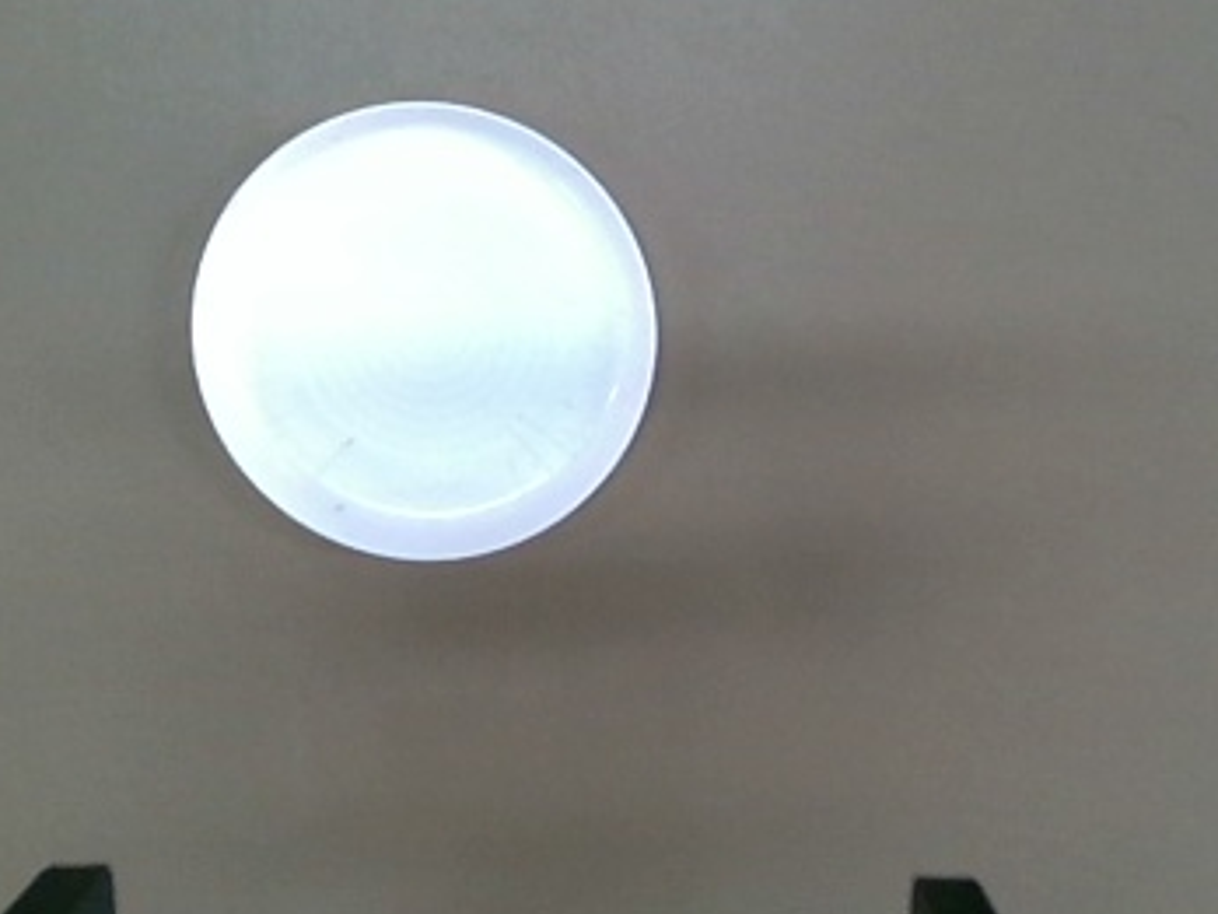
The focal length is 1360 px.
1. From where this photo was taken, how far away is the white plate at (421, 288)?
I'd say 55.0 cm.
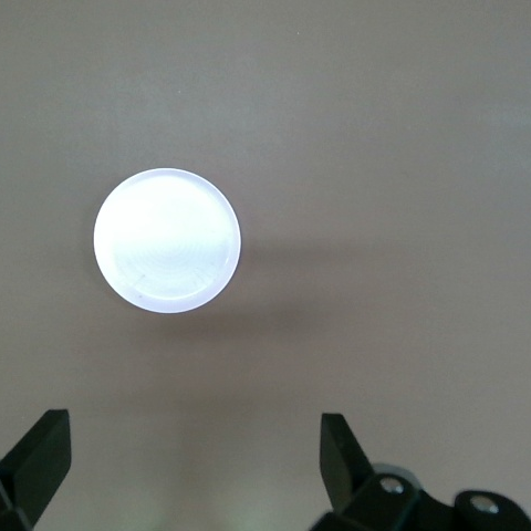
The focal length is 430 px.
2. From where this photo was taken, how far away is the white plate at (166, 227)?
I'd say 55.0 cm.
